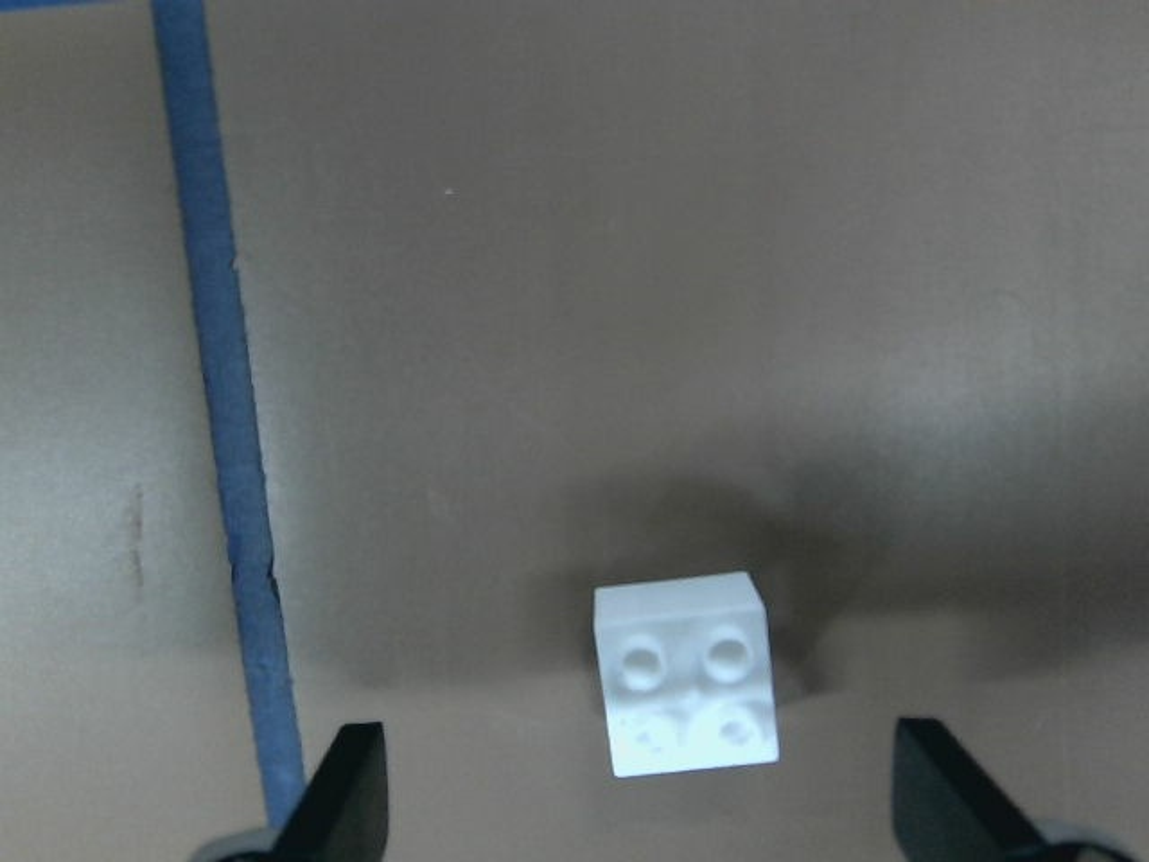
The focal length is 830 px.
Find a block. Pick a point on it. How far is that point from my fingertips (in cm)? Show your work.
Where the fingertips would meet: pixel (643, 733), depth ≈ 16.0 cm
Block: pixel (684, 645), depth ≈ 15.7 cm
Ahead = object depth − fingertip depth = 15.7 − 16.0 = -0.3 cm
Right of the fingertips ≈ 0.7 cm
Down from the fingertips ≈ -1.8 cm
Straight-line distance = √(ahead² + right² + down²) = √((-0.3)² + 0.7² + (-1.8)²) = 2.0 cm
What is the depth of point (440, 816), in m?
0.19
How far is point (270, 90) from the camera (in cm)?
16.2
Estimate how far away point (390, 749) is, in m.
0.18
